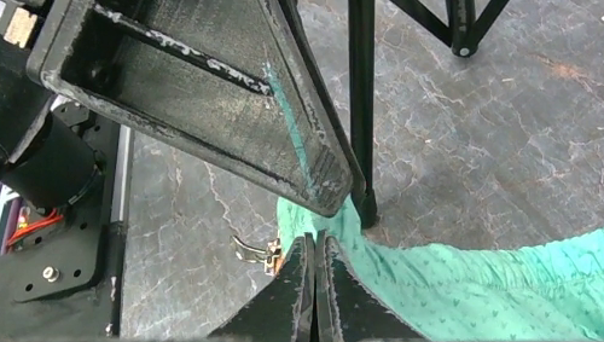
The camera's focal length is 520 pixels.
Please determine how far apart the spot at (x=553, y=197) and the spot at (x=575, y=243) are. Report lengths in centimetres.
4.4 centimetres
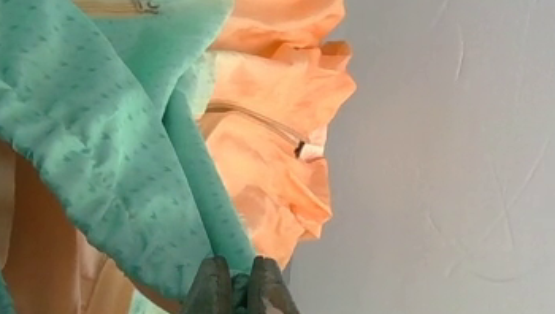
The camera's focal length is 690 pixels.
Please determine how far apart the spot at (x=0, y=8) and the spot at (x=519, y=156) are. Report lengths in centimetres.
70.9 centimetres
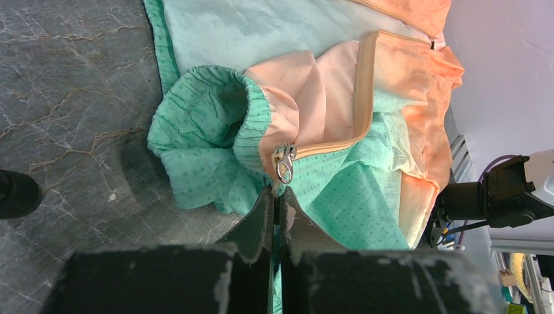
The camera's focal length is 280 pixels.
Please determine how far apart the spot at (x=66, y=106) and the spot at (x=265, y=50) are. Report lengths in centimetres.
15.7 centimetres
